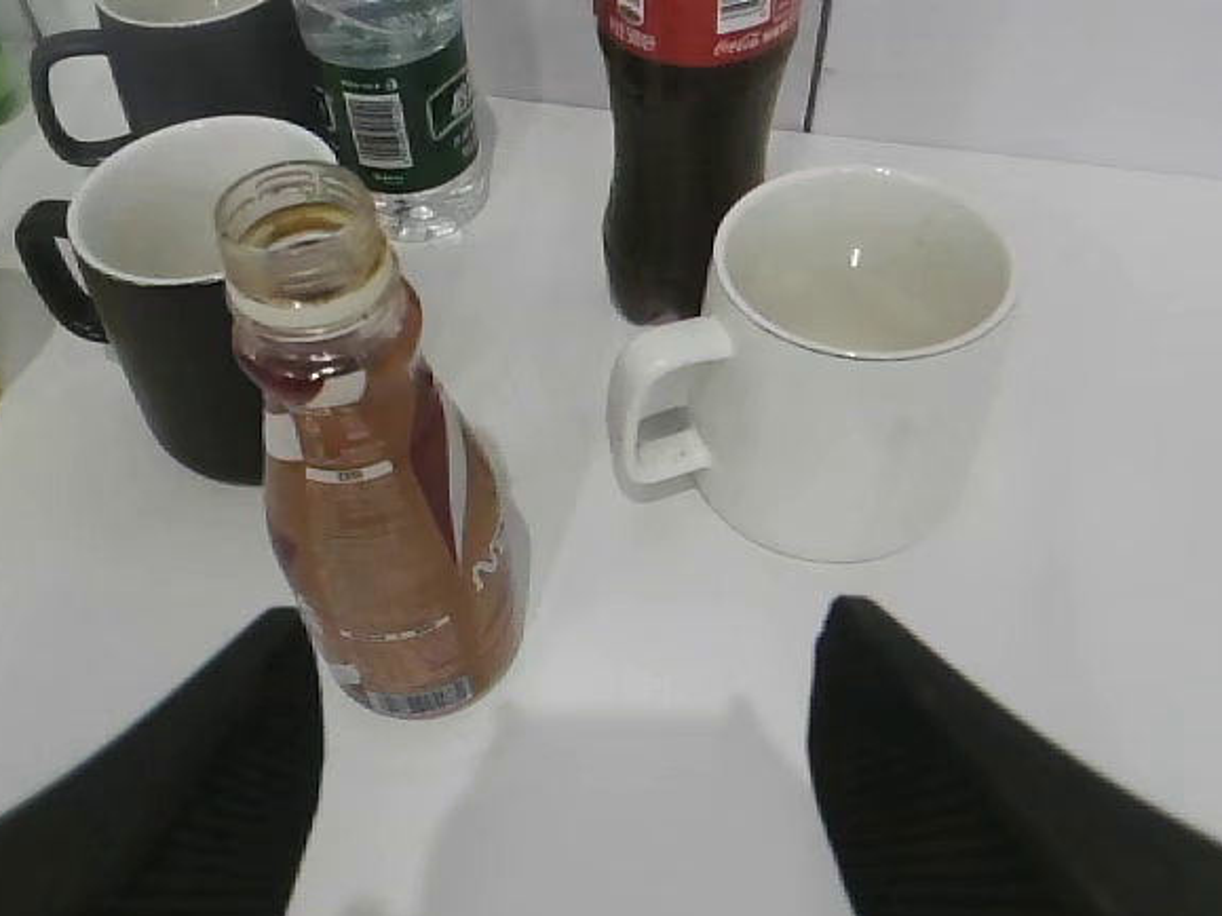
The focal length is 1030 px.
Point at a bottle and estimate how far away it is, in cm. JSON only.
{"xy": [376, 509], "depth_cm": 20.9}
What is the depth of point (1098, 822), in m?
0.07
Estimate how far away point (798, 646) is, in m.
0.28
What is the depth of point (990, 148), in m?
0.43
